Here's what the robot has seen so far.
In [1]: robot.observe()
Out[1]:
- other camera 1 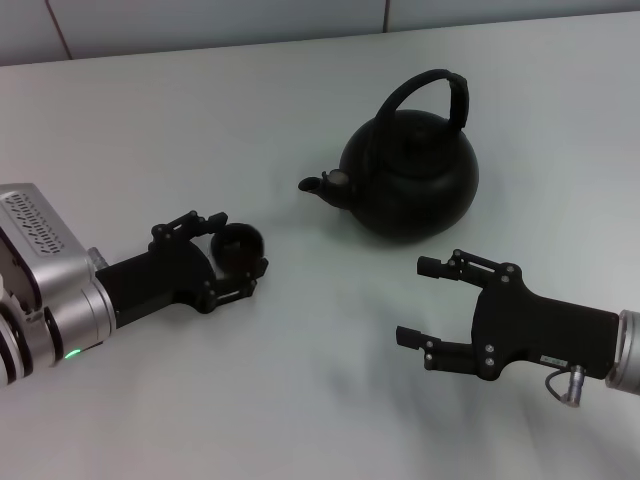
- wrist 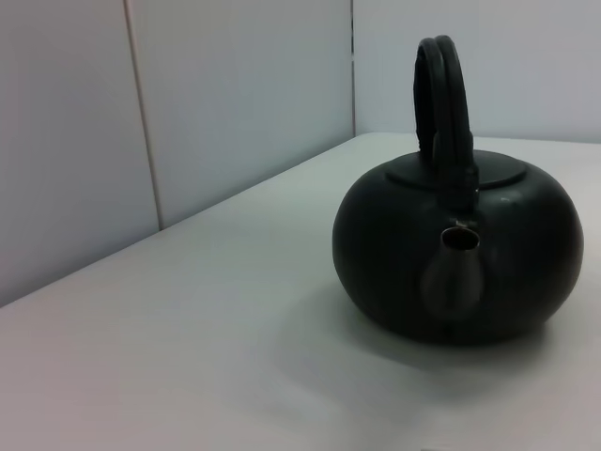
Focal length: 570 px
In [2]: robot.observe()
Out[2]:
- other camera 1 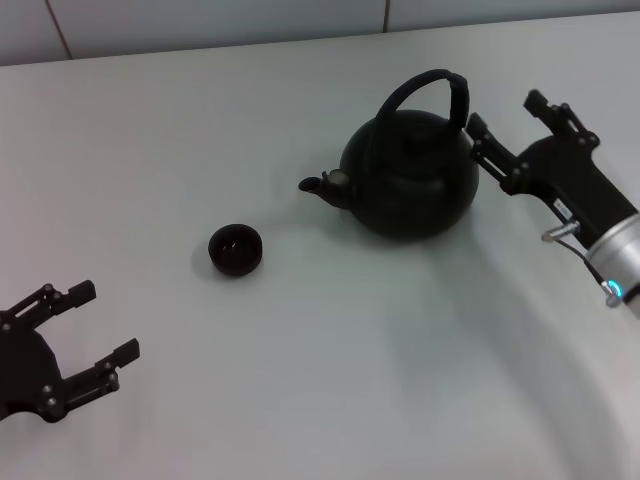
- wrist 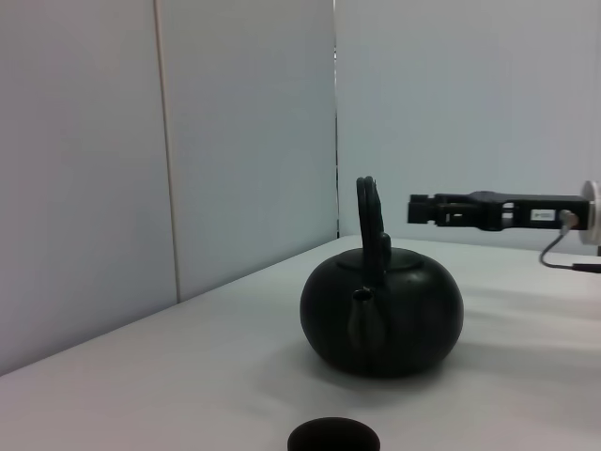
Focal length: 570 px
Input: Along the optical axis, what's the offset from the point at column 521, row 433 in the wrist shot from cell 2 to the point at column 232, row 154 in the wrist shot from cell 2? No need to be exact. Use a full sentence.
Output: The camera's distance to the point at column 232, row 154 in the wrist shot from cell 2 is greater than its distance to the point at column 521, row 433 in the wrist shot from cell 2 by 36 centimeters.
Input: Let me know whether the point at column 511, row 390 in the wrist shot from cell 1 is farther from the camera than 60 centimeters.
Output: No
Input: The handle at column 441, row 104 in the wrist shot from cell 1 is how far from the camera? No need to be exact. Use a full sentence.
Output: The handle at column 441, row 104 in the wrist shot from cell 1 appears at a camera distance of 27 centimeters.
